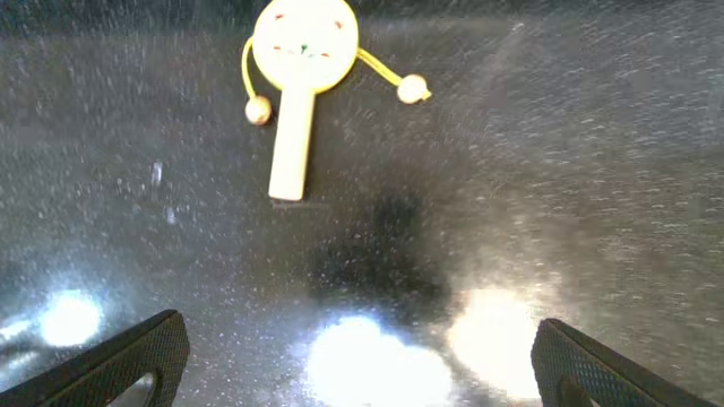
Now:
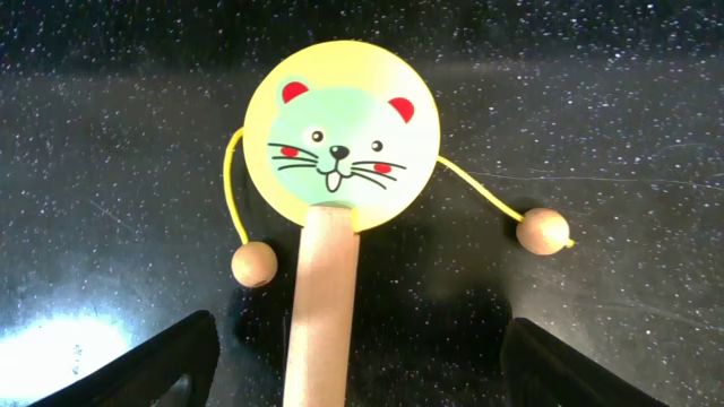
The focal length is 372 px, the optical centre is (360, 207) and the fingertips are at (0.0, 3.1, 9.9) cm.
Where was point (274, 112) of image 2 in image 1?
[270, 26]
